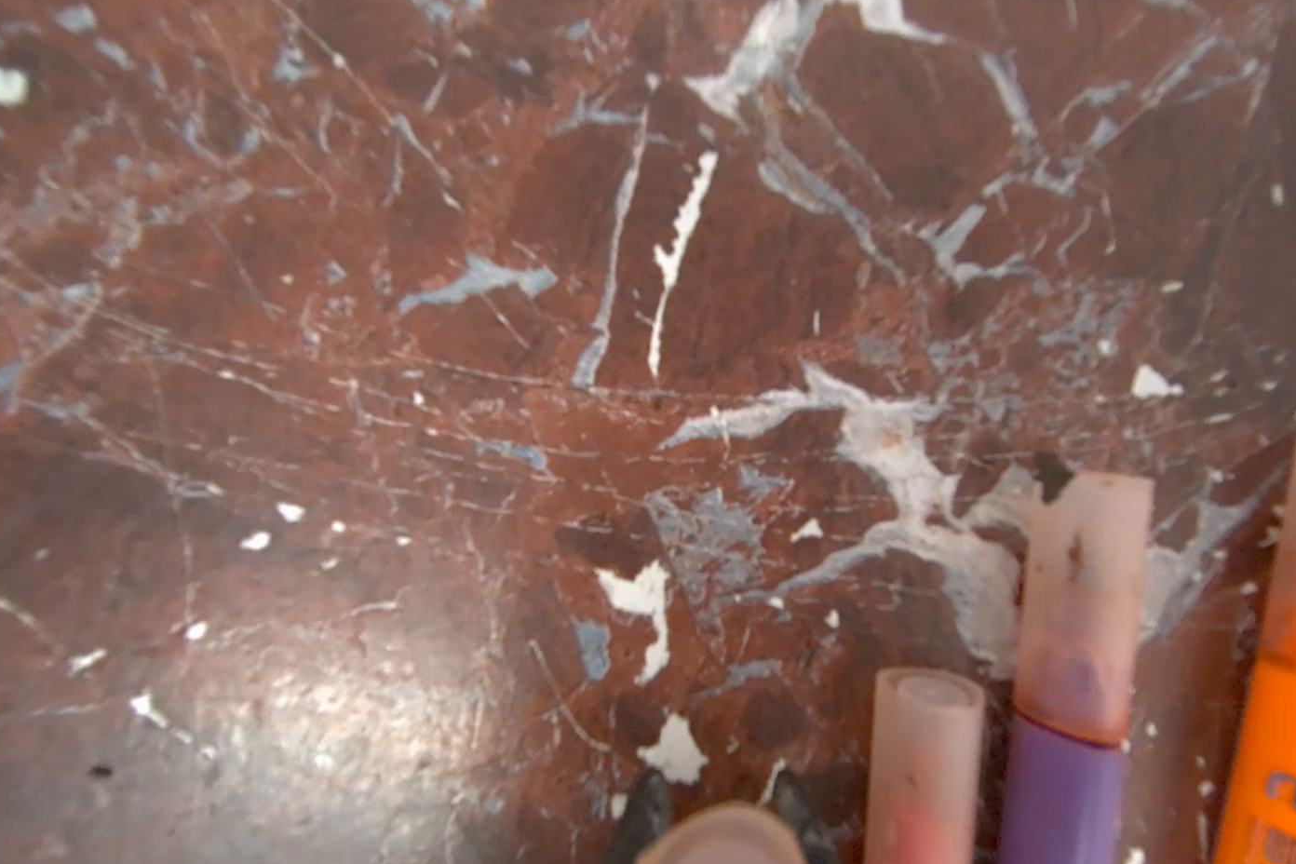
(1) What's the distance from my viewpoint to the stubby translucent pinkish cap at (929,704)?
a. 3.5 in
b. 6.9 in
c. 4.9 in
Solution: a
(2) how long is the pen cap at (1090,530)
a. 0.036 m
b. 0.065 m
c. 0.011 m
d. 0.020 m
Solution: a
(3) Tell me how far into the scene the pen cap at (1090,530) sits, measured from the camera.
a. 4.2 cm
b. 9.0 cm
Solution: b
